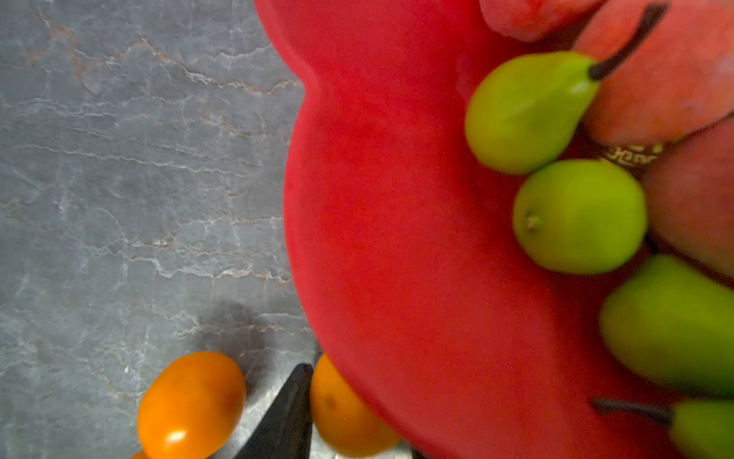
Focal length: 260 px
Query: how far is the tangerine near [345, 409] off the gripper centerline, left or right (metres)?
Result: Left 0.004 m
